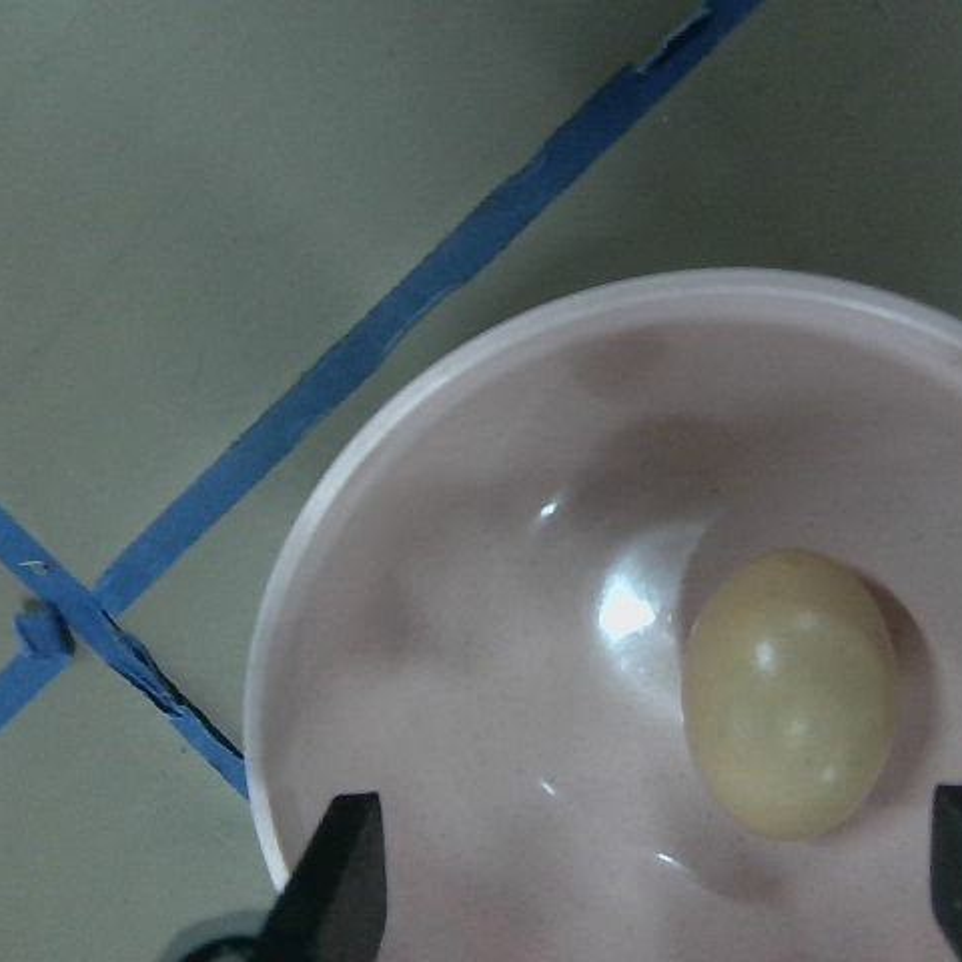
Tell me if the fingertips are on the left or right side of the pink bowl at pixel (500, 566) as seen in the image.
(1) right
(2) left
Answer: (1) right
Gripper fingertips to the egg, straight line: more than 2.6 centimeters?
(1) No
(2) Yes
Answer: (2) Yes
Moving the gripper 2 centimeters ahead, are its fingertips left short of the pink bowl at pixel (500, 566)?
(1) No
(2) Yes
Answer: (2) Yes
